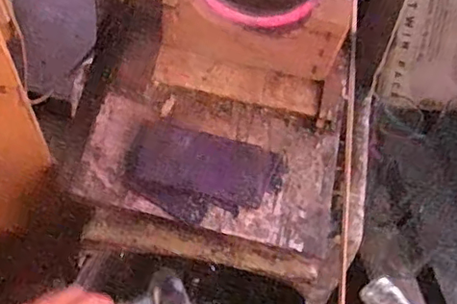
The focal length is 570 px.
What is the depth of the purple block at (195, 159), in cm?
66.6
